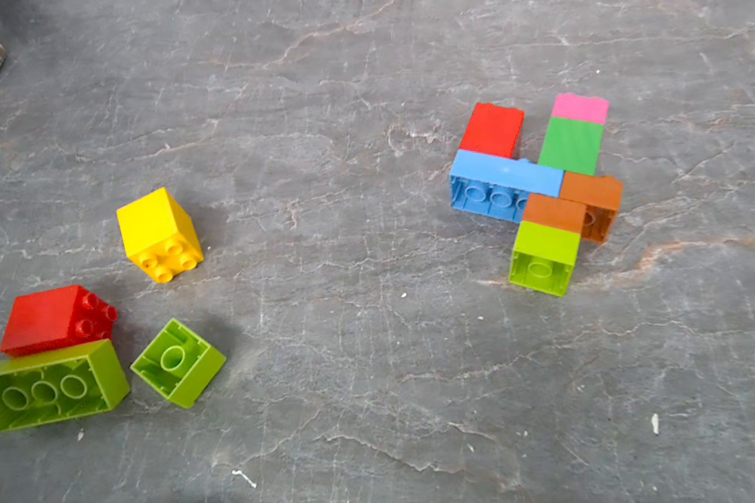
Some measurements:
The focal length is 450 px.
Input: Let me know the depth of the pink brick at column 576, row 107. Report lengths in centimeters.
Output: around 27.8 cm
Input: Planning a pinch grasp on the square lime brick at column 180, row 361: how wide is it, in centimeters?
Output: around 3.9 cm
